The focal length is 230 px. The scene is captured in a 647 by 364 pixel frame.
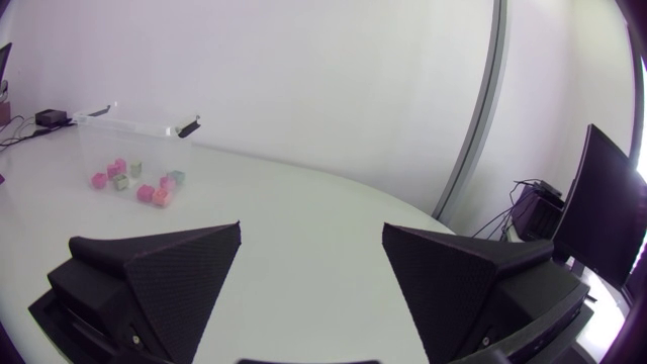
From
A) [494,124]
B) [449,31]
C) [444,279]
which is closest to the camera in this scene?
[444,279]

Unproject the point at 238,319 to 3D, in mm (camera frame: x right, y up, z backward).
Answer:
(-100, -194, -243)

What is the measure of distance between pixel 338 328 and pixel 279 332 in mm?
83

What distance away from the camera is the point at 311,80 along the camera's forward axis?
708 millimetres

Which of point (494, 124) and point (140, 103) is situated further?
point (494, 124)

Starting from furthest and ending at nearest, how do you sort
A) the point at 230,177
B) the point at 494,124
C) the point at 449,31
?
the point at 494,124
the point at 449,31
the point at 230,177

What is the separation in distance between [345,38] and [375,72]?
15.2cm

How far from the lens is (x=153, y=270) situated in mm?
44

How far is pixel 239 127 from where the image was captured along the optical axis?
751mm

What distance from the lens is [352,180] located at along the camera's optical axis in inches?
31.37

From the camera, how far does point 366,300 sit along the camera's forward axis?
32.2 cm

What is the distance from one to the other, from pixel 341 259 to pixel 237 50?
0.682 meters

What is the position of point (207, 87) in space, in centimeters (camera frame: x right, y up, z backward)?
(-36.3, 28.2, -68.8)

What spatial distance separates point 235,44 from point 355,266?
72.1cm

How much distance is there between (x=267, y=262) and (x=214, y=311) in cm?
13.3

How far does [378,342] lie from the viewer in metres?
0.247

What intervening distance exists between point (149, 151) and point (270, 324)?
0.341 m

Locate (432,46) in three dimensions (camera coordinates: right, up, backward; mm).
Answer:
(430, 454, -671)

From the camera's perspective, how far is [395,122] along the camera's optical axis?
30.69 inches

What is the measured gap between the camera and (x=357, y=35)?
65.6cm

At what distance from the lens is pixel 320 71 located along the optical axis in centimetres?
69.8

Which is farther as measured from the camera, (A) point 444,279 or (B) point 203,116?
(B) point 203,116

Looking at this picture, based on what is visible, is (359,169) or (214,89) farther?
(359,169)
